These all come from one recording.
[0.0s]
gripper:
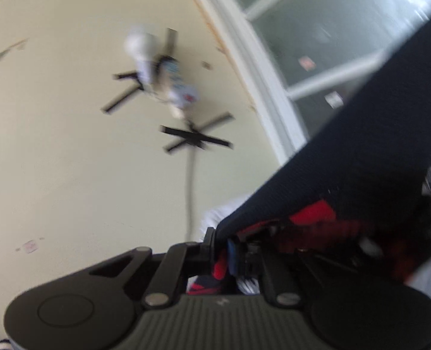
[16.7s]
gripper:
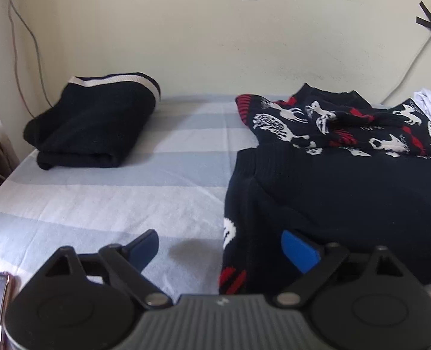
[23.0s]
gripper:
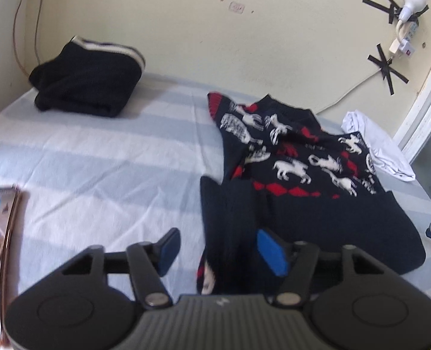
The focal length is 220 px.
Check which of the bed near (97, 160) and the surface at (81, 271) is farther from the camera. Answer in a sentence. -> The bed near (97, 160) is deeper.
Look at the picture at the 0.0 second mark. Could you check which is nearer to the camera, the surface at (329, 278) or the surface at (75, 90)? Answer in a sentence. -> The surface at (329, 278) is nearer.
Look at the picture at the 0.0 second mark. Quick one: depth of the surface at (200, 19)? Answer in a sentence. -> The camera is 65.1cm from the surface at (200, 19).
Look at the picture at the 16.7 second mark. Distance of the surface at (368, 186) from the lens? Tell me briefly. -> Roughly 17.3cm from the viewpoint.
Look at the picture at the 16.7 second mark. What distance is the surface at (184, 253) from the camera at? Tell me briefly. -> Depth: 16.3cm.
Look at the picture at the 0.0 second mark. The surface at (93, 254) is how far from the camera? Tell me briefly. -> About 45.5cm from the camera.
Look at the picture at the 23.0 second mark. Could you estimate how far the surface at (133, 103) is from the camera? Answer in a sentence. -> It's roughly 37.2cm from the lens.
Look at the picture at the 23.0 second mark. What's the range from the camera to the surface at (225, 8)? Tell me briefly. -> Close to 42.9cm.
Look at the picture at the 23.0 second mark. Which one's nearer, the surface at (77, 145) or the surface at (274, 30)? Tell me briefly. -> The surface at (77, 145), it seems.
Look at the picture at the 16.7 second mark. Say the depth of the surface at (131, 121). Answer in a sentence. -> I'd say 28.9cm.
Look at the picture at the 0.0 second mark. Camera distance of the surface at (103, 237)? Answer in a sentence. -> That's 47.3cm.
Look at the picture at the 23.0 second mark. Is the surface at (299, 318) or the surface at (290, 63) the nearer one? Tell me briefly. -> Going with the surface at (299, 318).
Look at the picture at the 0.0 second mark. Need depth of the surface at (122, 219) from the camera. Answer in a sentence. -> I'd estimate 50.2cm.
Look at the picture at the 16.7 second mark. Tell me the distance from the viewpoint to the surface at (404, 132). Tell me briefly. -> Approximately 23.9cm.
